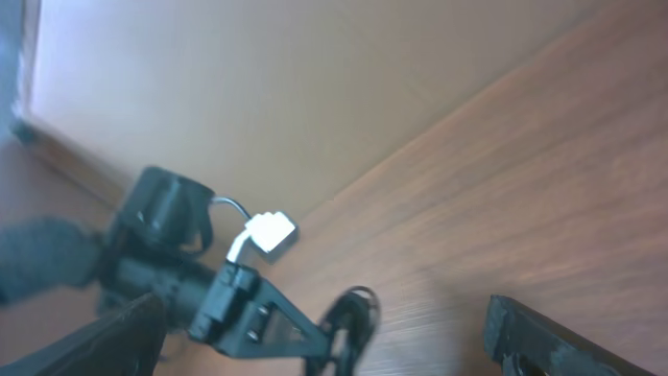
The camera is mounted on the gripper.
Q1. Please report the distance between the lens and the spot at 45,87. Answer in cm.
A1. Depth: 87.6 centimeters.

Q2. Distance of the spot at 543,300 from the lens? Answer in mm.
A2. 252 millimeters, roughly.

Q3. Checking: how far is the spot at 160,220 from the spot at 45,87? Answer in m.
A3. The distance is about 0.881 meters.

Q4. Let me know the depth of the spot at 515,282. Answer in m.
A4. Depth: 0.281 meters.

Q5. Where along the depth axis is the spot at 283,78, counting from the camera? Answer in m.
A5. Maybe 0.669 meters.

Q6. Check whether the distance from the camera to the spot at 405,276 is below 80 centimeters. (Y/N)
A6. Y

